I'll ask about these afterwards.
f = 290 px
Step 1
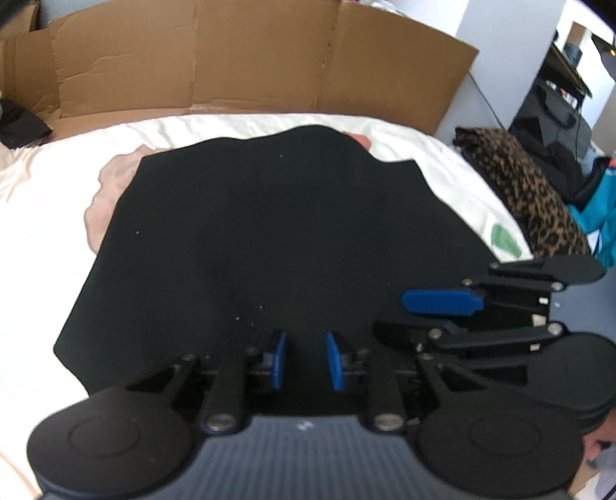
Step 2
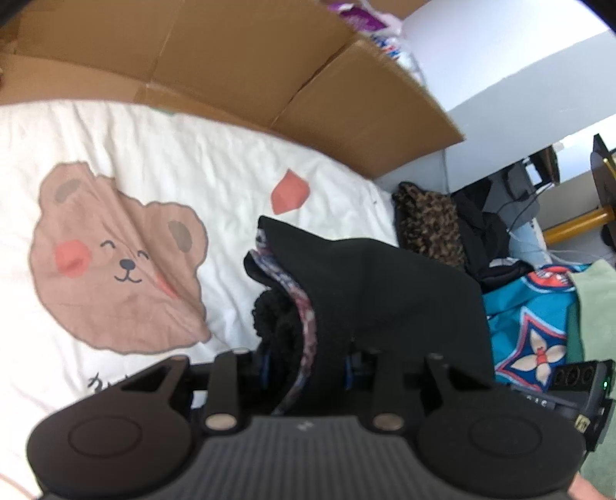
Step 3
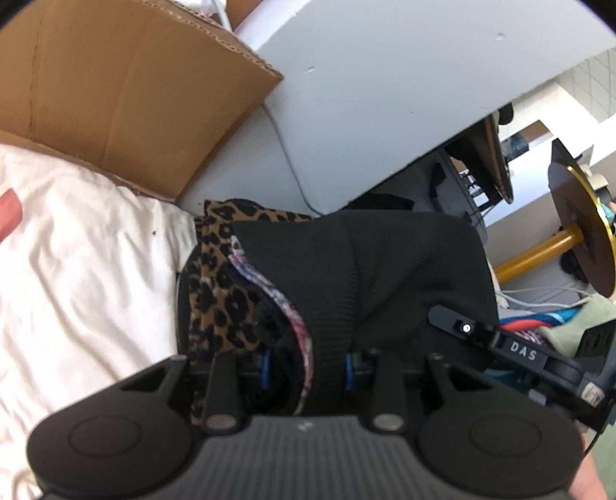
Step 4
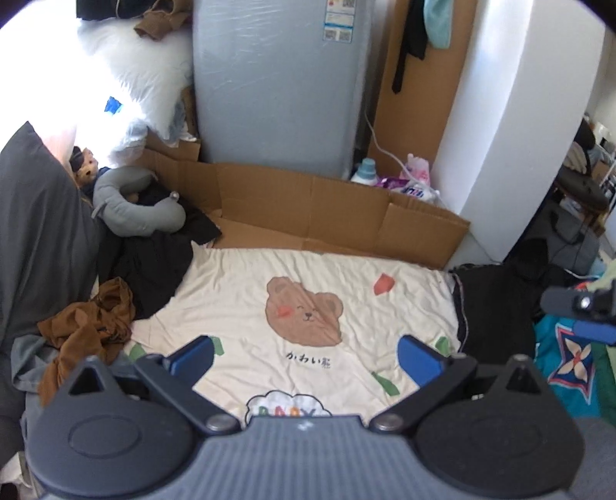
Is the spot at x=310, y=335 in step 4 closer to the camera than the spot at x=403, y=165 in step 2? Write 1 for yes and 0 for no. 0
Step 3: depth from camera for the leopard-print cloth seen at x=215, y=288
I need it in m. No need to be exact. around 0.22 m
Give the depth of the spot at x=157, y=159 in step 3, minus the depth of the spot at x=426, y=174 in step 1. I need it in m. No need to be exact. -0.08 m
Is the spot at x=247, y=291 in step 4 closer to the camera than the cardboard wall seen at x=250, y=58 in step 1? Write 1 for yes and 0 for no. 0
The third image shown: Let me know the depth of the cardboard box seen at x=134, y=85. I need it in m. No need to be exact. around 0.17 m
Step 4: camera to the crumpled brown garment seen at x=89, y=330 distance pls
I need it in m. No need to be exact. around 0.44 m
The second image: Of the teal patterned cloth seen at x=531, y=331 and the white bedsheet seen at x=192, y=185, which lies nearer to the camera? the white bedsheet
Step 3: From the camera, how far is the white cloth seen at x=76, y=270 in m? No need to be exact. around 0.19 m
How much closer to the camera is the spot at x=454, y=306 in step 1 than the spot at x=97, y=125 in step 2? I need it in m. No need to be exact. 0.08 m
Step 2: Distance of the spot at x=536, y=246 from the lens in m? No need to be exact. around 0.78 m
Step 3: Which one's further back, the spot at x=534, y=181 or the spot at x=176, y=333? the spot at x=534, y=181
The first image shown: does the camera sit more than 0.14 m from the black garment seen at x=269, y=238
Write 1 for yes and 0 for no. 1
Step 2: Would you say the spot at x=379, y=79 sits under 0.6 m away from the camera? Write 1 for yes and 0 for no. 1
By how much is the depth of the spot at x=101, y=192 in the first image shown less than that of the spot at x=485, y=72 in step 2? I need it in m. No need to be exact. 0.07 m
